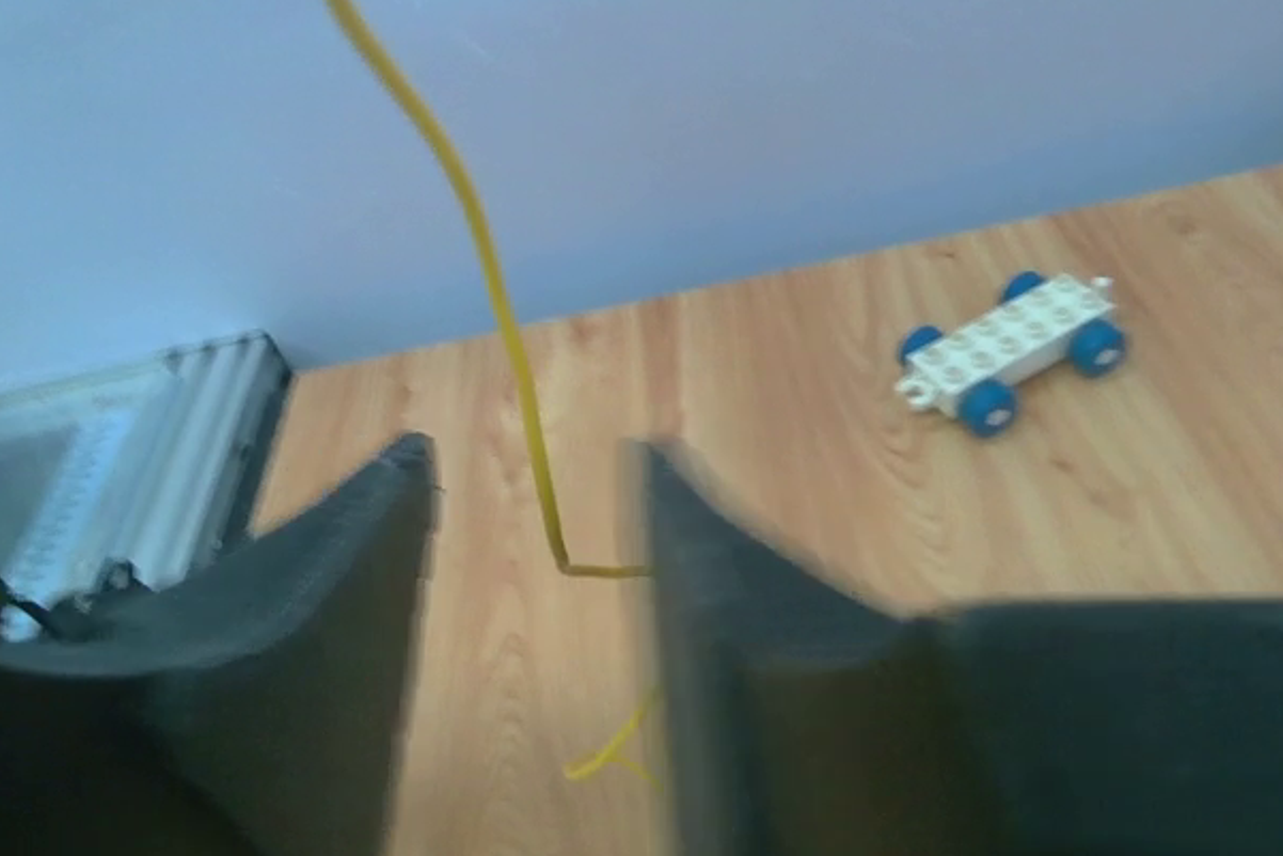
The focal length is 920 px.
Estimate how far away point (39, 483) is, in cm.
62.7
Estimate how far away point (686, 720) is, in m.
0.084
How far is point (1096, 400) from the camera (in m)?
0.444
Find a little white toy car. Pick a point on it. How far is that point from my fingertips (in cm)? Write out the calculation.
Where the fingertips would meet: at (532, 458), depth ≈ 14.9 cm
Little white toy car: at (1047, 325), depth ≈ 44.7 cm
Forward = object depth - fingertip depth = 44.7 - 14.9 = 29.8 cm
Right of the fingertips ≈ 24.0 cm
Down from the fingertips ≈ -2.8 cm
Distance = √(forward² + right² + down²) = √(29.8² + 24.0² + (-2.8)²) = 38.4 cm
